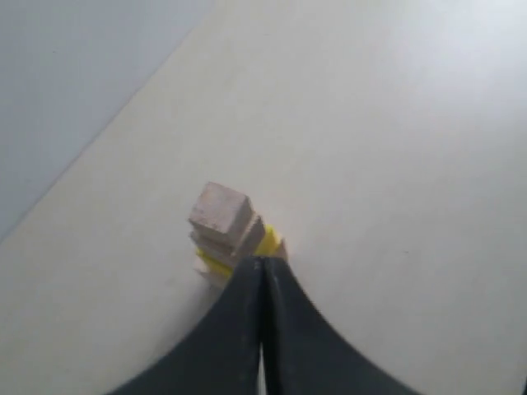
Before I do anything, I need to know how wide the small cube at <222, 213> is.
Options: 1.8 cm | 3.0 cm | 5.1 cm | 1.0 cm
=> 5.1 cm
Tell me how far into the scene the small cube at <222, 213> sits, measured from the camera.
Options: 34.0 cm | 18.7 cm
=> 34.0 cm
